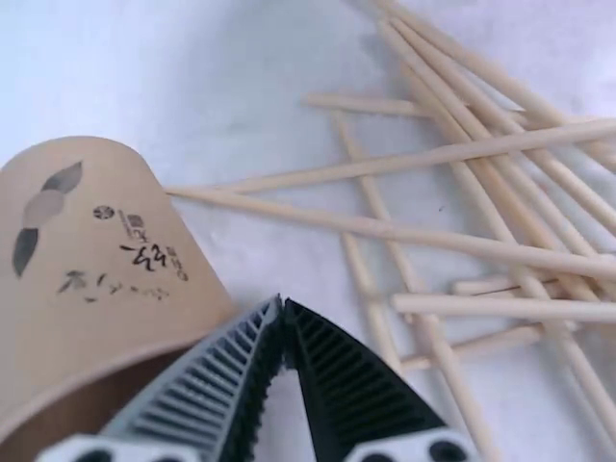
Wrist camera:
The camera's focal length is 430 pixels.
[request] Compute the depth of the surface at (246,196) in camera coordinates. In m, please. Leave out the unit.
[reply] 0.175
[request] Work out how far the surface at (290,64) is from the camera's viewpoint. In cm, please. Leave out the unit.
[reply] 18.5
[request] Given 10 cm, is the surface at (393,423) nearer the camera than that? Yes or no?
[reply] yes
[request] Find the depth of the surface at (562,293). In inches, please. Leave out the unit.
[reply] 5.4
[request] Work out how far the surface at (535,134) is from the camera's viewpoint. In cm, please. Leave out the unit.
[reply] 14.5
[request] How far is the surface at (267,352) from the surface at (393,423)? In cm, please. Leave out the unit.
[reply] 3.9
